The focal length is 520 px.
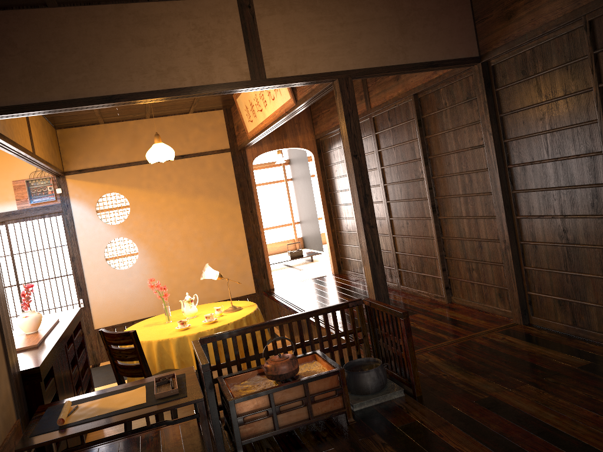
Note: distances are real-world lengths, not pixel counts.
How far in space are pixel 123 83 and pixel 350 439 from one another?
2400mm

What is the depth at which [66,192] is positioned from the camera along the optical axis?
6621 mm

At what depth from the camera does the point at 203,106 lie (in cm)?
681

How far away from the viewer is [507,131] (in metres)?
3.85

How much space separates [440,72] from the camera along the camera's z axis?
173 inches

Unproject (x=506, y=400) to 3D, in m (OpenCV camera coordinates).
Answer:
(1.09, 1.01, 2.78)

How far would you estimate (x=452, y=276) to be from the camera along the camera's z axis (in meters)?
4.90

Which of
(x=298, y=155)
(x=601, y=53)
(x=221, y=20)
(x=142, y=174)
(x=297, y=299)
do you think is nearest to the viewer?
(x=601, y=53)

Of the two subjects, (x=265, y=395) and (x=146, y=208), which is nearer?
(x=265, y=395)

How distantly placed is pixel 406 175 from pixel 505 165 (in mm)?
1468

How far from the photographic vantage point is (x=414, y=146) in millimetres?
5065

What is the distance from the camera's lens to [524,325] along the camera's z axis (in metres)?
3.93

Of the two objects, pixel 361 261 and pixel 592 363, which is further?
pixel 361 261

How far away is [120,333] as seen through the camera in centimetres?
374

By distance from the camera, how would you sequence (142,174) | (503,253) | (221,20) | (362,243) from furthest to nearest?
1. (142,174)
2. (503,253)
3. (362,243)
4. (221,20)

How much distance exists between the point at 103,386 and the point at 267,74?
410cm

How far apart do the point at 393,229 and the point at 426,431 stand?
11.0 feet

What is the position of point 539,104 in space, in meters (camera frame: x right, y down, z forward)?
(1.59, -0.71, 3.49)

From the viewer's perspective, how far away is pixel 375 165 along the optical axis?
19.5 ft

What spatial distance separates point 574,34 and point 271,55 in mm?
1868

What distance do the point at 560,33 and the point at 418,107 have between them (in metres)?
1.76

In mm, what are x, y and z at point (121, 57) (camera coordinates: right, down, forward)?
(-1087, -925, 3155)

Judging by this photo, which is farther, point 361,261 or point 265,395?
point 361,261
